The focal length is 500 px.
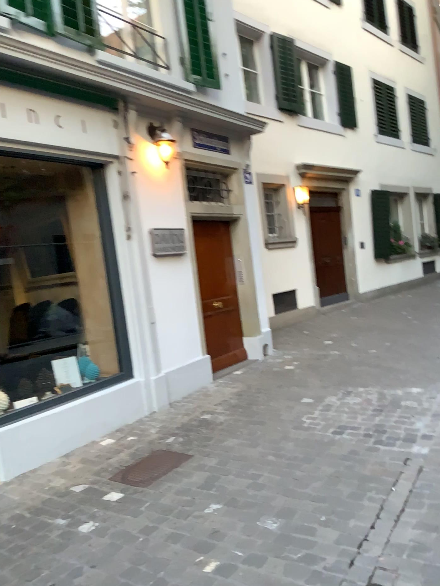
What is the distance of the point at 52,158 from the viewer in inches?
170

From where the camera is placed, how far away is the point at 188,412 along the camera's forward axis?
4567 mm

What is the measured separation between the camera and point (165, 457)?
362cm

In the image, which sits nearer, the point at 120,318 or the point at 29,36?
the point at 29,36

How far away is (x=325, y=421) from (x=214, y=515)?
58.7 inches

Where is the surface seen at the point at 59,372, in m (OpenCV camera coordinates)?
(-1.51, 0.75, 4.71)

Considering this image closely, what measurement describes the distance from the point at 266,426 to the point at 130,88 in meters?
3.12

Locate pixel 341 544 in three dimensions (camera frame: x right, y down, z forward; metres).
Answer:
(0.57, 1.18, 2.37)

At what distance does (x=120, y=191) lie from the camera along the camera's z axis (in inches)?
183

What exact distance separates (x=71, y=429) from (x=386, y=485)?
244 cm

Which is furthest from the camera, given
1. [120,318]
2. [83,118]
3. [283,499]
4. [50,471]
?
[120,318]

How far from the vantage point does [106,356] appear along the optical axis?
4834mm

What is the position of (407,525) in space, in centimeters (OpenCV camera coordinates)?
(92, 114, 246)

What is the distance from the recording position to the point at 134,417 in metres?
4.56

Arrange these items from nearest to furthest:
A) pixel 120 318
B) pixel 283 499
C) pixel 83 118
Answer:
1. pixel 283 499
2. pixel 83 118
3. pixel 120 318

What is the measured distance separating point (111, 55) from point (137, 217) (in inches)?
56.5

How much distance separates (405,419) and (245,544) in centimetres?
190

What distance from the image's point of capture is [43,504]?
3118mm

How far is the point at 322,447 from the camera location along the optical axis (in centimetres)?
348

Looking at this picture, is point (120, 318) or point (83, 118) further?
point (120, 318)

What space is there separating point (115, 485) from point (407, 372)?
3.11m

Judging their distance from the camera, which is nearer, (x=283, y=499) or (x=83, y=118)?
(x=283, y=499)

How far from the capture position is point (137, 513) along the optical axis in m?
2.87
